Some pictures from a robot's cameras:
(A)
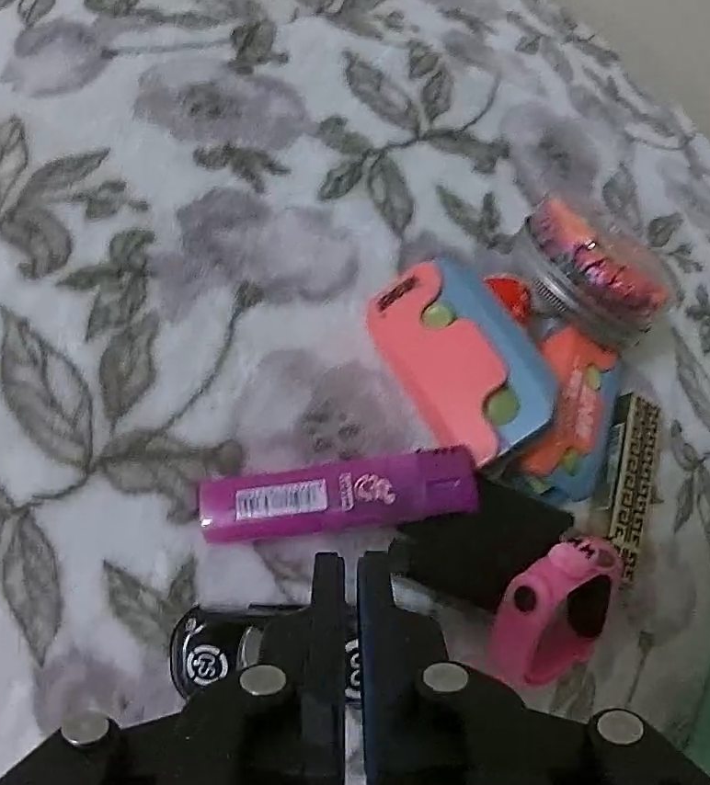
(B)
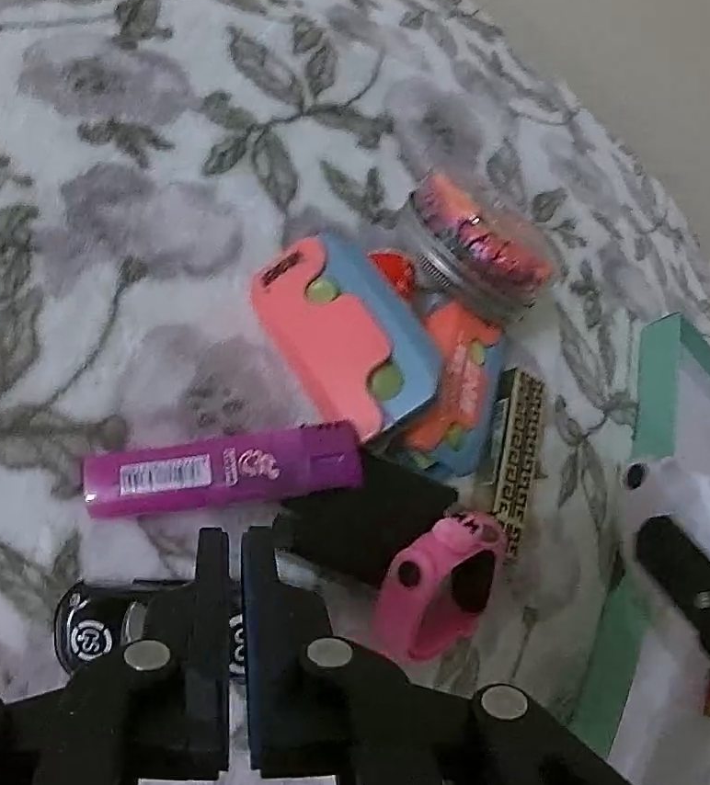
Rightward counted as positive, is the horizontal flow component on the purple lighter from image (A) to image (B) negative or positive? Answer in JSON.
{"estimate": "negative"}
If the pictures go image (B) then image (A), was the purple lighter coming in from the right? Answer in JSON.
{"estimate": "no"}
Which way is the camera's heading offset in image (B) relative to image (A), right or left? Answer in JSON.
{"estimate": "right"}
